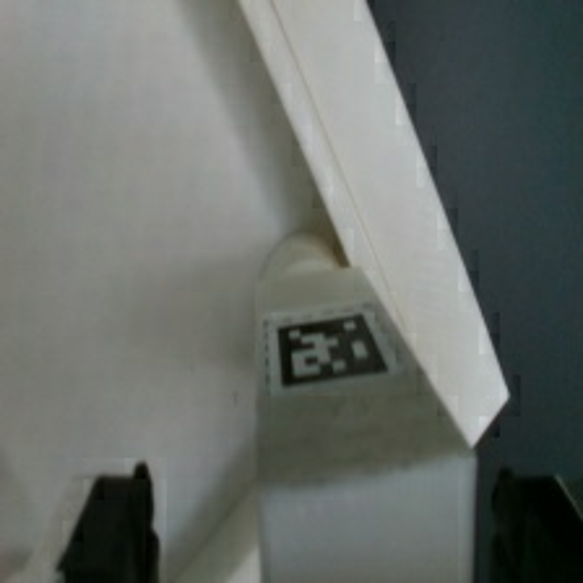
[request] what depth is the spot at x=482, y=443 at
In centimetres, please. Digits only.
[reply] 16.5
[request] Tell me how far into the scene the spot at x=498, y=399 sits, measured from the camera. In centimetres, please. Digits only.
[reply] 13.1
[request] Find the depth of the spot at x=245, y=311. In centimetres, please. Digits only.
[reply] 14.7
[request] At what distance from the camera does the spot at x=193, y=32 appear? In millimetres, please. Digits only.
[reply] 134
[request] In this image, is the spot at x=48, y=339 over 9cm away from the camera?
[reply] Yes
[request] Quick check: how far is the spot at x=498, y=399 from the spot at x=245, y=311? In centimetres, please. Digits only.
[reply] 8.5
